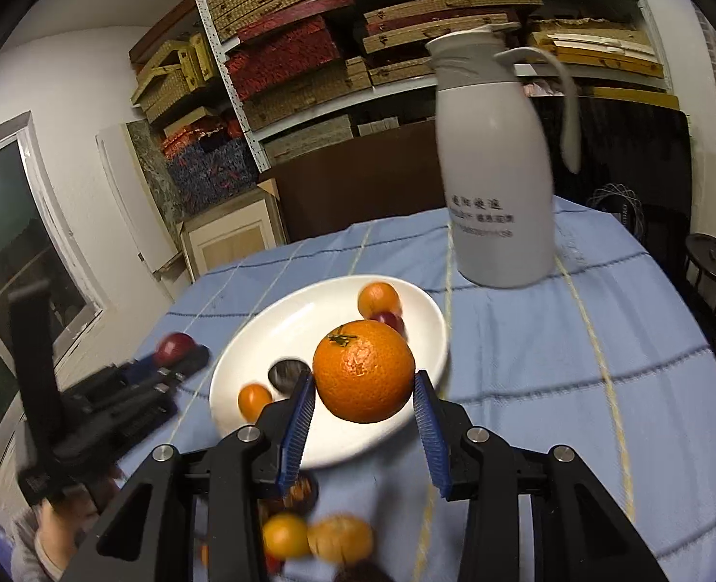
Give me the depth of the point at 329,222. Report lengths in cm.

That's 120 centimeters.

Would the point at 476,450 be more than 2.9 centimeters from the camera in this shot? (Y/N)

Y

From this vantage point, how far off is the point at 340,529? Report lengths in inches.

Looks like 6 inches.

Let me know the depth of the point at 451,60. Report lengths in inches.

About 9 inches.

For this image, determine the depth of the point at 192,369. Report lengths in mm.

Around 180 millimeters.

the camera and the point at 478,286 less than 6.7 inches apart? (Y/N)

N

